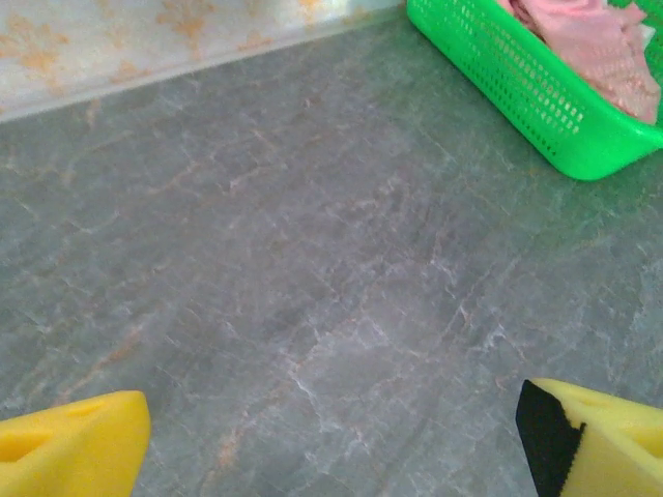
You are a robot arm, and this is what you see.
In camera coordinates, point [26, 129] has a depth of 35.8cm.
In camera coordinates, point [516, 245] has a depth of 35.2cm.
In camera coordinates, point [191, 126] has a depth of 38.0cm.
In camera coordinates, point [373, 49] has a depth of 46.4cm.
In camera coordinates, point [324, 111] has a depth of 40.7cm.
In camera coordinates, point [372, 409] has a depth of 27.4cm.
